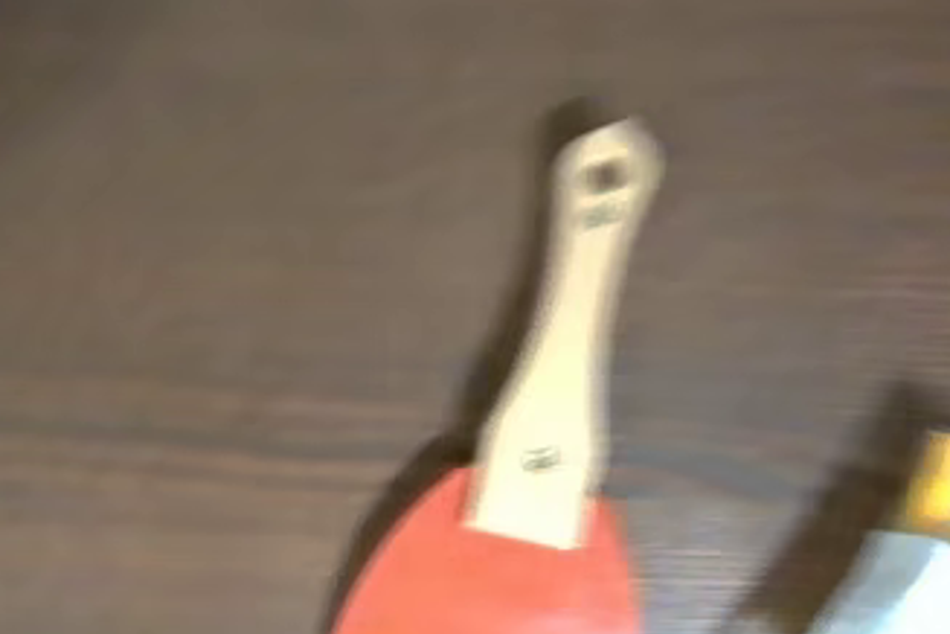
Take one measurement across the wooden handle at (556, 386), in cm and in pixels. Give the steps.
Real size ≈ 13.0 cm
Opposite edges: (523, 540), (615, 123)
Size in pixels = √((615 − 523)² + (540 − 123)²) = 427 px
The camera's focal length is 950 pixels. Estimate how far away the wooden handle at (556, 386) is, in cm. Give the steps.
Distance from the camera = focal length × real size ÷ size in pixels = 950 × 13.0 ÷ 427 = 28.9 cm
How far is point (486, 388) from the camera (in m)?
0.30
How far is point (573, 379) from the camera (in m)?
0.29
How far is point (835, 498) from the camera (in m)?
0.30
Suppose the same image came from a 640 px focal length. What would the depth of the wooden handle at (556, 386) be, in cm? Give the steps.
Distance from the camera = focal length × real size ÷ size in pixels = 640 × 13.0 ÷ 427 = 19.5 cm
